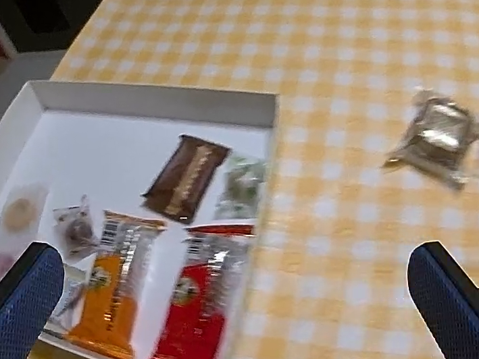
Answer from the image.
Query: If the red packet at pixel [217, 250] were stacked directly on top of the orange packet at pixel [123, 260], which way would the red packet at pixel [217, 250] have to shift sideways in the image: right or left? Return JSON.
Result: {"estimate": "left"}
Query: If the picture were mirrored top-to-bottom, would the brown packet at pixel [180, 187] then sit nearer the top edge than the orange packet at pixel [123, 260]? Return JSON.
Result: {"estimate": "no"}
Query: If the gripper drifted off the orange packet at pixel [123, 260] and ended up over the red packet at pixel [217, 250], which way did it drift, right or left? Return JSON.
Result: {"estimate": "right"}
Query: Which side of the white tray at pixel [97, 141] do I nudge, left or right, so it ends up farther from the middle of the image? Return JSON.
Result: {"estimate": "right"}
